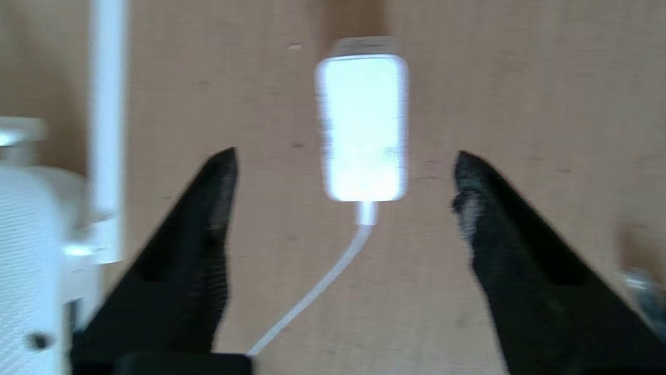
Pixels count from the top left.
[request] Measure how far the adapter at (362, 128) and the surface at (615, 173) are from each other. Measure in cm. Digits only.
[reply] 13.2
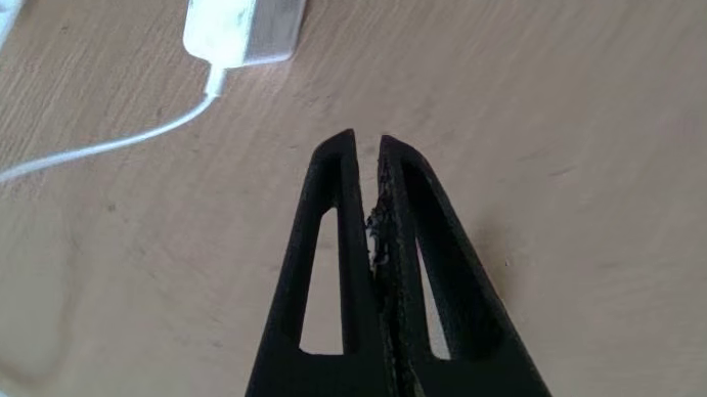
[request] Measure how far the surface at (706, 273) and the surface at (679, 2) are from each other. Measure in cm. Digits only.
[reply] 10.3
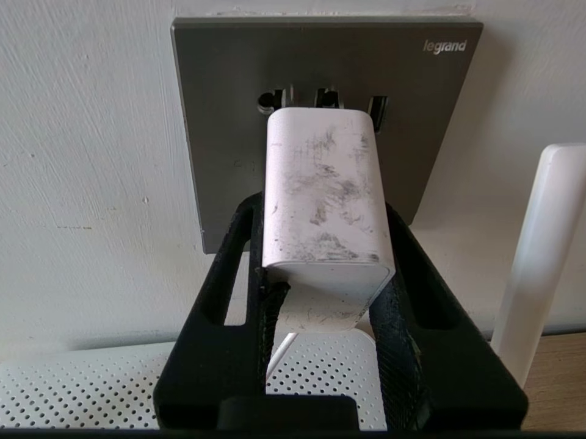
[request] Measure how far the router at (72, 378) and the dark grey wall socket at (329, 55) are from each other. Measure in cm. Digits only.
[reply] 19.4
